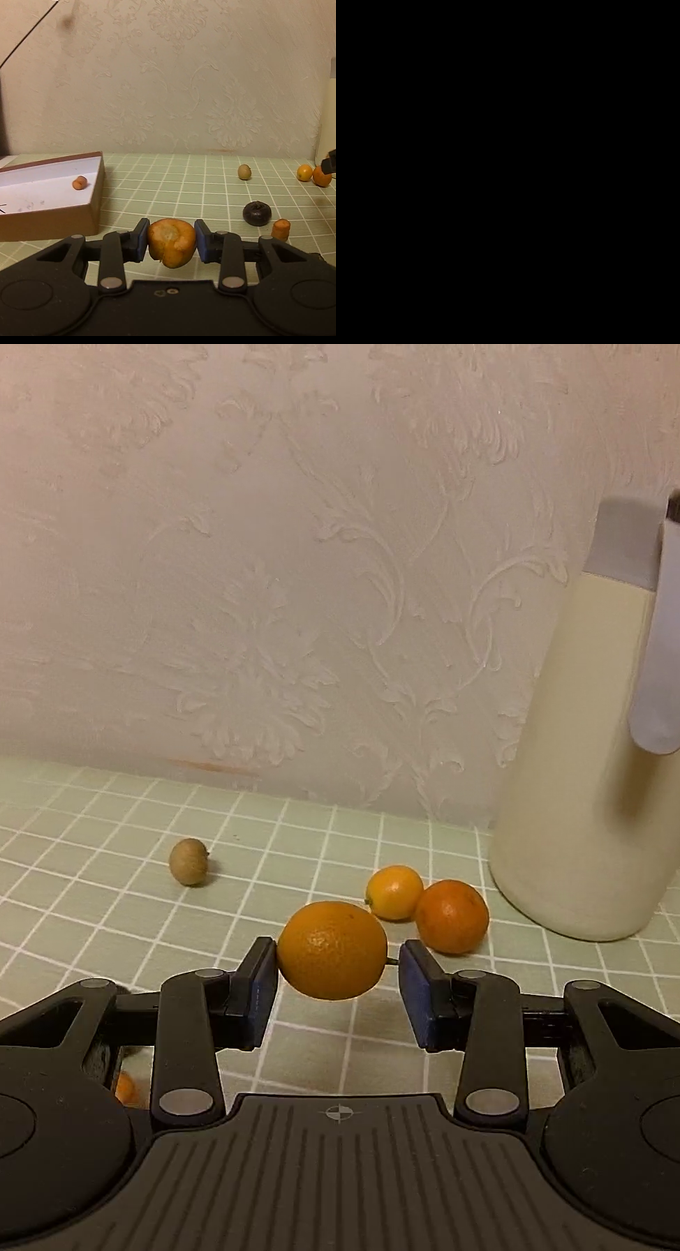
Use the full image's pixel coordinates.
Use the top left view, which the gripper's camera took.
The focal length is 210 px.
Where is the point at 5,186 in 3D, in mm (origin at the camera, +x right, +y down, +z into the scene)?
(-380, 40, 373)

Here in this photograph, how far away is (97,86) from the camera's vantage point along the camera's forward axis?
1.617 ft

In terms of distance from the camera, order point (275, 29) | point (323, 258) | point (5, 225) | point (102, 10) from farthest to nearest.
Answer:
point (102, 10)
point (275, 29)
point (5, 225)
point (323, 258)

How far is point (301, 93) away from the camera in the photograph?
40.3 cm

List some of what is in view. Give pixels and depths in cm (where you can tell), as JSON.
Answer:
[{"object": "open brown box", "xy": [39, 208]}, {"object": "dark round fruit", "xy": [257, 213], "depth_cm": 23.8}, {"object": "carrot-like stub", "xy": [281, 229], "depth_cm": 20.3}]

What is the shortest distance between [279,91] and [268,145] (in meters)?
0.14

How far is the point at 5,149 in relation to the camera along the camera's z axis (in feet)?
2.08

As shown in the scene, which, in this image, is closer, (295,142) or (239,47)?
(239,47)

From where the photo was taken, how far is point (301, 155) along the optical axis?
0.46 meters

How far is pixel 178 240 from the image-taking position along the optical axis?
0.12 m

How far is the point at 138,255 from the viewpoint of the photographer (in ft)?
0.33

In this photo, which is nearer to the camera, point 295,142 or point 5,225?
point 5,225

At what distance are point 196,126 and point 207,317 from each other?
1.544ft

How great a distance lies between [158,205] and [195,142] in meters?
0.25

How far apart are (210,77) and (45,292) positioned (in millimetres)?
483

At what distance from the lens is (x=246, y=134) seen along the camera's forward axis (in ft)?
1.55

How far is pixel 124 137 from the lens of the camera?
534 mm

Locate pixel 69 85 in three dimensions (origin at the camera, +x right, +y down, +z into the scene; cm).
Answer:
(-27.5, -23.3, 50.2)
